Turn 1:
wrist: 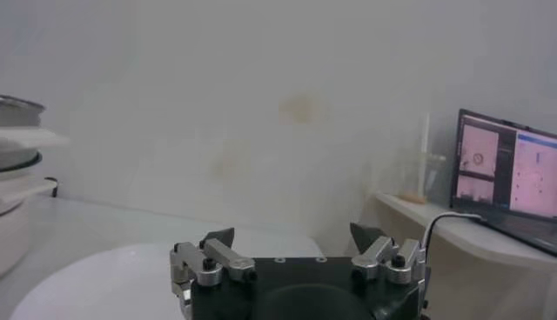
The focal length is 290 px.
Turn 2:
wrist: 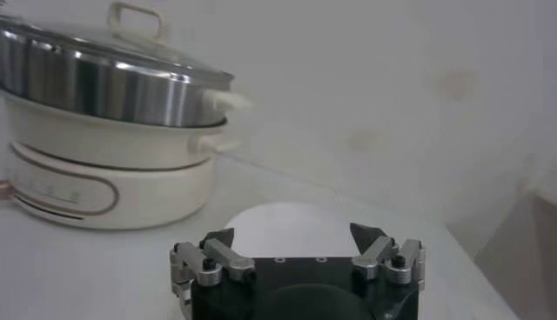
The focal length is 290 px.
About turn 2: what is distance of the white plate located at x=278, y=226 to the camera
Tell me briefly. The camera is 46.8 cm from the white plate located at x=278, y=226.
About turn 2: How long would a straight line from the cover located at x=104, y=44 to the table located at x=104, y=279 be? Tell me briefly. I get 24.3 cm.
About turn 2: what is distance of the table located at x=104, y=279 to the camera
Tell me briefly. Somewhere near 29.6 cm.
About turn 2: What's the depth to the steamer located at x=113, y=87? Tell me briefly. About 29.5 cm.
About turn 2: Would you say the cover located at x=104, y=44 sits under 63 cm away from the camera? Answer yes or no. Yes
